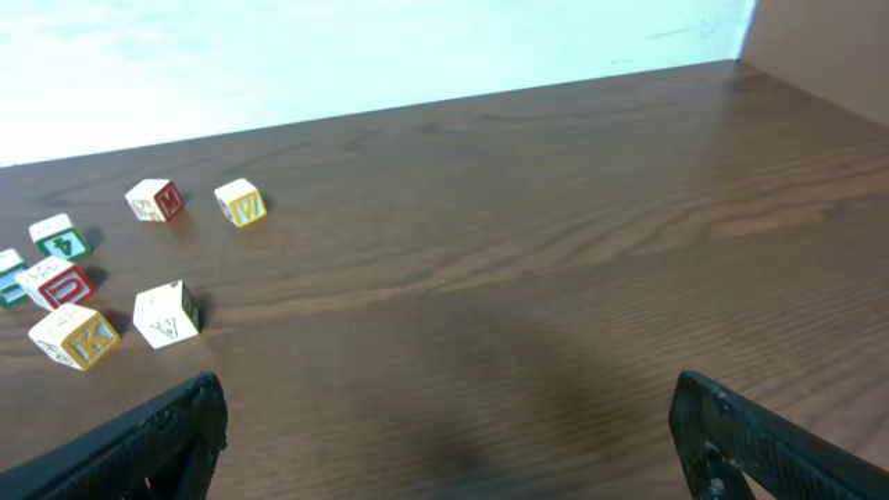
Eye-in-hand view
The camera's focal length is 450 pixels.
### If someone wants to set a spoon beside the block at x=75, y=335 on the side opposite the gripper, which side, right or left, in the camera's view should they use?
left

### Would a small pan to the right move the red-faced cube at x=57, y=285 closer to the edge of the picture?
yes

